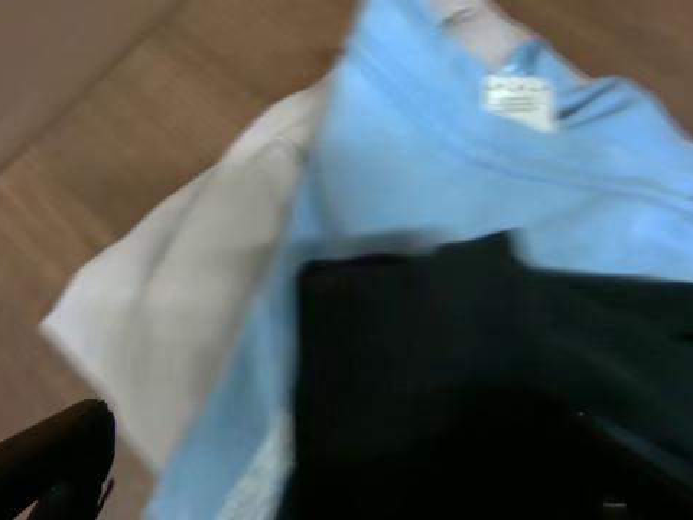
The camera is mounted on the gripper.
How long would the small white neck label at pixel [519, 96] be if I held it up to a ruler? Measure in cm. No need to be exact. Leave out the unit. 3
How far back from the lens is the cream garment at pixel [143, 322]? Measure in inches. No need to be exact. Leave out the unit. 8
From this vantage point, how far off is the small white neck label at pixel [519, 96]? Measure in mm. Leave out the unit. 178
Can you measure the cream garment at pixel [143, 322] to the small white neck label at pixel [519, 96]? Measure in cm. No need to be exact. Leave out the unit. 17
